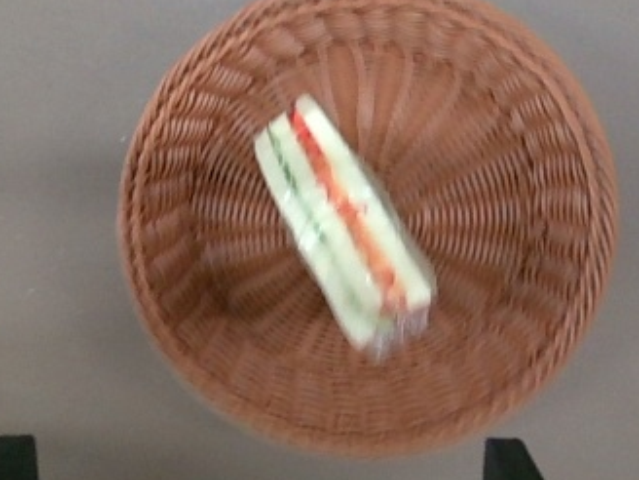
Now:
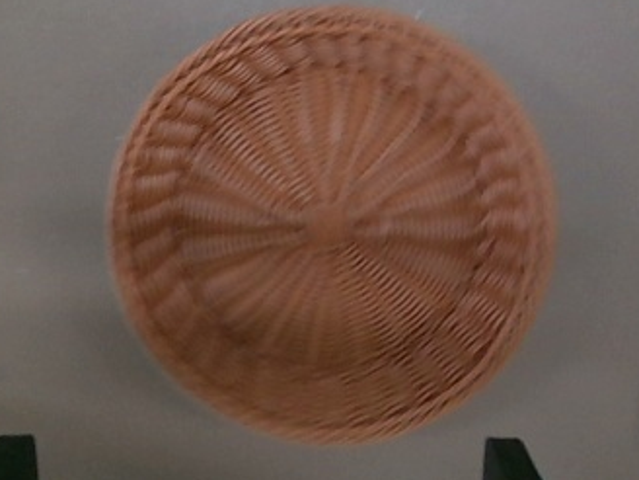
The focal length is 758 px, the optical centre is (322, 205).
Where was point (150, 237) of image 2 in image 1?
[168, 246]
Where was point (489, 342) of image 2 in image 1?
[551, 336]
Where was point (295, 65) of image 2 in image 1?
[314, 44]
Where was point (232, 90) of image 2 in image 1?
[246, 78]
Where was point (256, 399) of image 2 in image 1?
[297, 413]
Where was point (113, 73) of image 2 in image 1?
[111, 66]
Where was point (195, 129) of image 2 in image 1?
[208, 124]
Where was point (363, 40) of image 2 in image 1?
[390, 11]
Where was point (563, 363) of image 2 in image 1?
[628, 348]
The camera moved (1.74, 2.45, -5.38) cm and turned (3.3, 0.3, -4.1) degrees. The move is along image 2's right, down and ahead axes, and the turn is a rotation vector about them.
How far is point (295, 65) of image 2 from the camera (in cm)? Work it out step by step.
Match in image 1: (314, 44)
Lens distortion: small
With the camera's turn undone = (314, 44) rotated by (-3.3, -0.3, 4.1) degrees = (320, 89)
Parallax in x = 320 - 295 = 25 px
Pixels from centre = 320 - 322 = -2 px
Depth = (focal length * move right - pixels from centre * move ahead) / parallax = (758 * 1.74 - (-2) * (-5.38)) / 25 = (1318.92 - 10.76) / 25 = 1308.16 / 25 = 52.3 cm
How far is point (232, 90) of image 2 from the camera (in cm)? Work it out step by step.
Match in image 1: (246, 78)
Lens distortion: small
With the camera's turn undone = (246, 78) rotated by (-3.3, -0.3, 4.1) degrees = (250, 117)
Parallax in y = 117 - 90 = 27 px
Pixels from centre = 117 - 205 = -88 px
Depth = (focal length * move down - pixels from centre * move ahead) / parallax = (758 * 2.45 - (-88) * (-5.38)) / 27 = (1857.1 - 473.44) / 27 = 1383.66 / 27 = 51.2 cm
